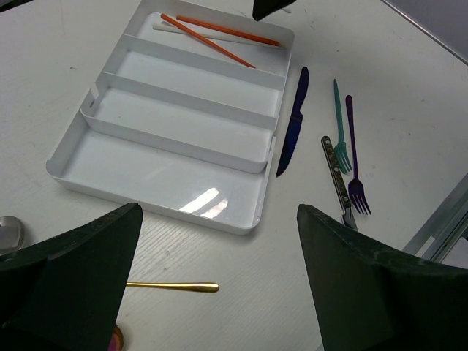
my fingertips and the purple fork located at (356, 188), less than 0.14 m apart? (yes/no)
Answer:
no
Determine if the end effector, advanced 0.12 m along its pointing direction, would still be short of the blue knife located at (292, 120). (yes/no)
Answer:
yes
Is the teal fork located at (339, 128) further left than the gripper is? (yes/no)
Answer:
no
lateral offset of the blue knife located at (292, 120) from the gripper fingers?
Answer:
0.105 m right
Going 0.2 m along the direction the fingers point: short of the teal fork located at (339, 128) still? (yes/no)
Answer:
yes
